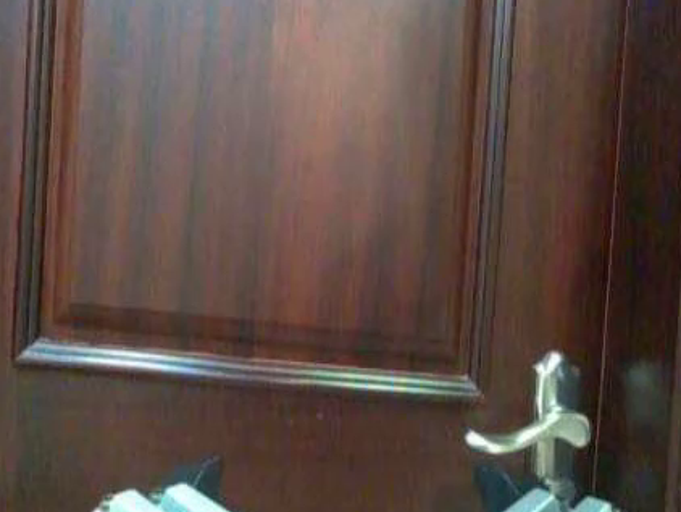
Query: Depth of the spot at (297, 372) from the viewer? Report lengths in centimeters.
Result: 49.5
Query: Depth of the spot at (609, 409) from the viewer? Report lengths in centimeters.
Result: 50.2
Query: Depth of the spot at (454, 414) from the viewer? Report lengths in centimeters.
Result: 50.8
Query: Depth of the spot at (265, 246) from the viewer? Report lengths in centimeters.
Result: 49.7
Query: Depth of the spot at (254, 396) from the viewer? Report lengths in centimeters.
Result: 49.0
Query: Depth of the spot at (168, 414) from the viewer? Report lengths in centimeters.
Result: 48.1
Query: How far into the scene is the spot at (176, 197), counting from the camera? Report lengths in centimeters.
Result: 49.0
